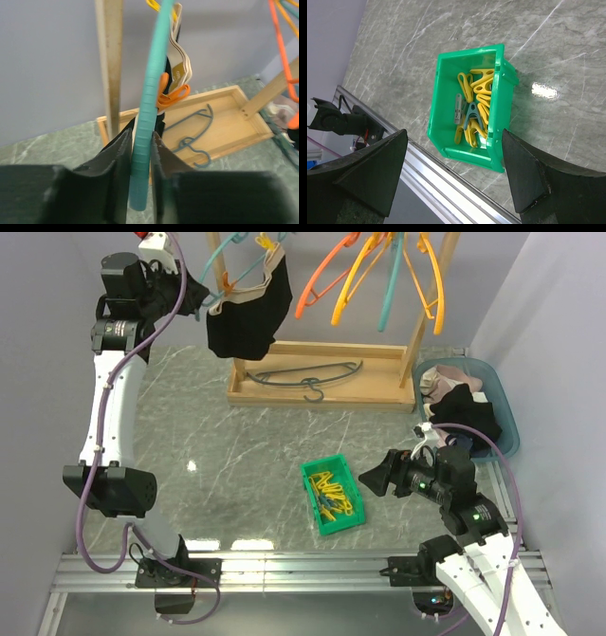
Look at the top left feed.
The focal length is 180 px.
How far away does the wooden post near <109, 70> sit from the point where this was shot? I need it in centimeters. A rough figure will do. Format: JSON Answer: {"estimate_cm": 22}
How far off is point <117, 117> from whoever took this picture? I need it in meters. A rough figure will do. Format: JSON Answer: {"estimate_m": 0.32}
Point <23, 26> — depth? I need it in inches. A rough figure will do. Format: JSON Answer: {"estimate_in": 12}
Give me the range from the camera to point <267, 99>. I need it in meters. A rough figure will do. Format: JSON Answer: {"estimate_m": 0.60}
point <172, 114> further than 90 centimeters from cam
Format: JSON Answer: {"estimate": false}
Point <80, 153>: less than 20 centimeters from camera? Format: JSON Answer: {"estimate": false}
